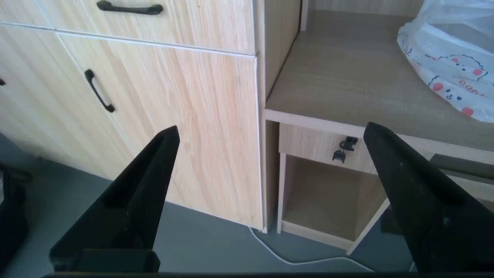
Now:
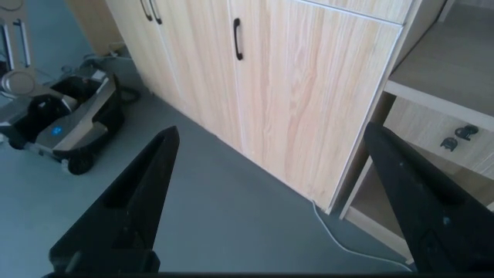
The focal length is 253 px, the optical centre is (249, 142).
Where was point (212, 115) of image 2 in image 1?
[113, 168]
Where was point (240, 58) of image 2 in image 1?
[111, 109]
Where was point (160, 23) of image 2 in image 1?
[4, 84]
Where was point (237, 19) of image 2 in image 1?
[89, 71]
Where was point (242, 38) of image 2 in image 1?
[104, 88]
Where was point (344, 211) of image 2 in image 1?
[279, 226]
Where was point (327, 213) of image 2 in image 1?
[265, 232]
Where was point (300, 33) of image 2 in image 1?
[161, 76]
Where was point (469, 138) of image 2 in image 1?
[353, 148]
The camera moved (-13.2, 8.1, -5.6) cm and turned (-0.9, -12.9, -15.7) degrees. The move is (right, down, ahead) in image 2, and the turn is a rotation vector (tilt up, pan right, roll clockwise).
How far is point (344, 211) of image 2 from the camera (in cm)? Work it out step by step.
Match in image 1: (279, 226)
Lens distortion: small
With the camera's turn undone = (279, 226) rotated by (0.9, 12.9, 15.7) degrees = (313, 238)
Shift in x = 313 - 344 = -31 px
Pixels from centre = 313 - 249 = 64 px
Depth = (focal length * move right - pixels from centre * move ahead) / shift = (253 * (-13.2) - 64 * (-5.6)) / (-31) = (-3339.6 - (-358.4)) / (-31) = -2981.2 / (-31) = 96.2 cm
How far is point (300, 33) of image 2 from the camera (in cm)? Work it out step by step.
Match in image 1: (161, 76)
Lens distortion: small
With the camera's turn undone = (161, 76) rotated by (0.9, 12.9, 15.7) degrees = (241, 62)
Shift in x = 241 - 300 = -59 px
Pixels from centre = 241 - 249 = -8 px
Depth = (focal length * move right - pixels from centre * move ahead) / shift = (253 * (-13.2) - (-8) * (-5.6)) / (-59) = (-3339.6 - 44.8) / (-59) = -3384.4 / (-59) = 57.4 cm
